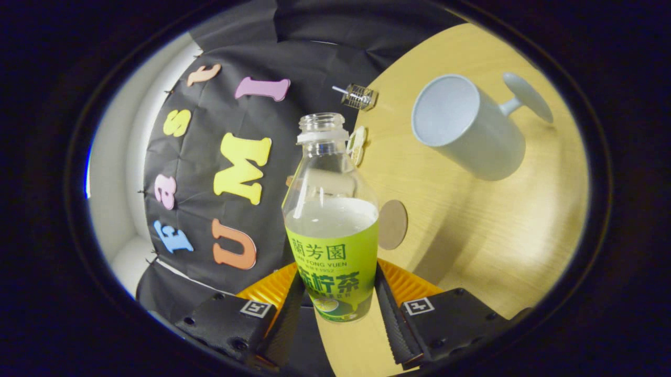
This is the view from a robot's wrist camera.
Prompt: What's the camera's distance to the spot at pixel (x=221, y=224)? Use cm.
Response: about 71.6 cm

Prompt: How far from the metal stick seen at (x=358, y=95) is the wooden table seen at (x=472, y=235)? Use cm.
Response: about 54.7 cm

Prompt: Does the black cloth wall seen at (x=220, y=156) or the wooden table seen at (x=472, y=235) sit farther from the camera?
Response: the black cloth wall

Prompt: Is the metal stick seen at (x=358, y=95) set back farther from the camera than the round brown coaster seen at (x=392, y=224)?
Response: yep

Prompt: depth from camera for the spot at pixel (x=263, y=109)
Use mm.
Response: about 642 mm

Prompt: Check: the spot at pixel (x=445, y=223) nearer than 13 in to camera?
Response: yep

